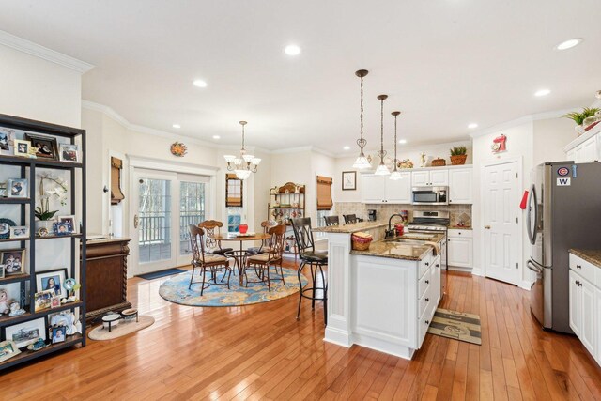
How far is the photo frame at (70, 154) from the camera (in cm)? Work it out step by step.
Edge pixels: (59, 152), (78, 152)
True size ~ 18.1 cm
Size in pixels = 78 - 59 = 19 px
Focal length ~ 280 px
Depth = focal length * true size / size in pixels = 280 * 18.1 / 19 = 266.7 cm
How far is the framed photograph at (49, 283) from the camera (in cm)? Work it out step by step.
Edge pixels: (35, 276), (67, 276)
True size ~ 28.4 cm
Size in pixels = 67 - 35 = 32 px
Depth = focal length * true size / size in pixels = 280 * 28.4 / 32 = 248.5 cm
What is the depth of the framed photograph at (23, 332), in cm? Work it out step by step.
Edge pixels: (4, 339), (45, 328)
True size ~ 36.2 cm
Size in pixels = sqrt((45 - 4)**2 + (339 - 328)**2) = 42 px
Depth = focal length * true size / size in pixels = 280 * 36.2 / 42 = 241.3 cm
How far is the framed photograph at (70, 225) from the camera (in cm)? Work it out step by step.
Edge pixels: (58, 221), (75, 221)
True size ~ 15.7 cm
Size in pixels = 75 - 58 = 17 px
Depth = focal length * true size / size in pixels = 280 * 15.7 / 17 = 258.6 cm
